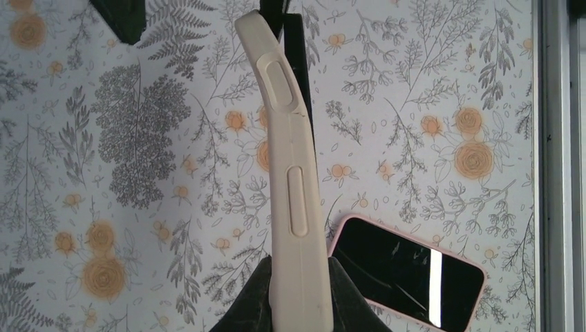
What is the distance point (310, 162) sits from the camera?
0.250ft

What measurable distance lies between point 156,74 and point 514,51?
1.241 ft

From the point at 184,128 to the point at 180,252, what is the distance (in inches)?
5.06

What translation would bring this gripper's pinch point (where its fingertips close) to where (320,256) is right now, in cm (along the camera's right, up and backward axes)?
(0.4, 1.4, 2.8)

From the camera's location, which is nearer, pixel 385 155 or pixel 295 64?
pixel 295 64

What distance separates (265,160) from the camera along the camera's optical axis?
31.0 centimetres

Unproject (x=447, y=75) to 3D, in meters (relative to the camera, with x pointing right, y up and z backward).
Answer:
(0.160, 0.093, -0.310)

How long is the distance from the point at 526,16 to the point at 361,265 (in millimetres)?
311

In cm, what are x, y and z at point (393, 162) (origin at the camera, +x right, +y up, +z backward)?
(10.2, 0.3, -30.7)

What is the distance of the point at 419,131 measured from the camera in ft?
1.009

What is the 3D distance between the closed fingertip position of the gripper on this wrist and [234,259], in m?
0.228

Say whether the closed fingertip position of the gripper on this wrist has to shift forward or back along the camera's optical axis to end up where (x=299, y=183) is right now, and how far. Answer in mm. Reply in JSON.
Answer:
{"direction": "back", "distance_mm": 21}

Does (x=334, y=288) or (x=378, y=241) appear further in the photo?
(x=378, y=241)

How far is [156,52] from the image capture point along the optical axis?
1.047 ft

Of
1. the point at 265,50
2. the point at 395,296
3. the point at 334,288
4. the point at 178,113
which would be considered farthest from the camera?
the point at 178,113

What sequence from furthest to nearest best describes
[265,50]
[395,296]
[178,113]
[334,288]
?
[178,113] → [395,296] → [265,50] → [334,288]

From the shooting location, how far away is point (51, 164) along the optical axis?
1.036 feet

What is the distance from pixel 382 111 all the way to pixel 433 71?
0.224ft

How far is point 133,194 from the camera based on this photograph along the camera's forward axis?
1.023 feet

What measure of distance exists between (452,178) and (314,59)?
188 mm

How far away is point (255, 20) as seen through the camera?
0.353ft

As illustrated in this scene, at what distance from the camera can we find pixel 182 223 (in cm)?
30.9

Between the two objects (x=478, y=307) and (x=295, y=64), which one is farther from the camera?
(x=478, y=307)

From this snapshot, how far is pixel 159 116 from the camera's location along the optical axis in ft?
1.035

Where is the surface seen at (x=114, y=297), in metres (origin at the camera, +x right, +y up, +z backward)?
(-0.186, -0.136, -0.307)

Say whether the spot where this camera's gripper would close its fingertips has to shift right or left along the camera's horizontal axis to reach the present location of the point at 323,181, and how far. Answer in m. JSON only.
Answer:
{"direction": "right", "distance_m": 0.028}

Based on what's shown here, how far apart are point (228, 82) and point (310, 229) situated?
276 millimetres
